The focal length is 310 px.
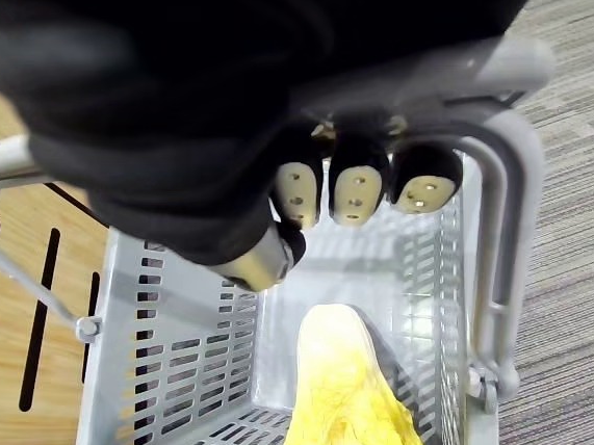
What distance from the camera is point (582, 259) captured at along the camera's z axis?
503 mm

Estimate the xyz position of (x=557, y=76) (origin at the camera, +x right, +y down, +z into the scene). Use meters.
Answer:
(0.523, -0.294, 0.648)

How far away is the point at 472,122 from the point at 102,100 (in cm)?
6.4

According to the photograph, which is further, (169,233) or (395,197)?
(395,197)

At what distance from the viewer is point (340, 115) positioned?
2.68 inches

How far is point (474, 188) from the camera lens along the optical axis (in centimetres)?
14.0

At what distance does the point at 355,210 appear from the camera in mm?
102

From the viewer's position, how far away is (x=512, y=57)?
0.05 m

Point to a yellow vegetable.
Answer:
(353, 414)

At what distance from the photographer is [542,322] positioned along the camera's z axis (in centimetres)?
48.3

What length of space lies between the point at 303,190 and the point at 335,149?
16mm

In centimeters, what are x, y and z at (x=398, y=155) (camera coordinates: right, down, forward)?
(2.7, -1.7, 8.4)

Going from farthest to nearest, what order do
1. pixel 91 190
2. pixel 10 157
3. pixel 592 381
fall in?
pixel 592 381 → pixel 10 157 → pixel 91 190

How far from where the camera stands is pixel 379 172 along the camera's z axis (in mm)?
82

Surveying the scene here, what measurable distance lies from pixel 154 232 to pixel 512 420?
58.3 centimetres

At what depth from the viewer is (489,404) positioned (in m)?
0.10

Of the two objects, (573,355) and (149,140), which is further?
(573,355)
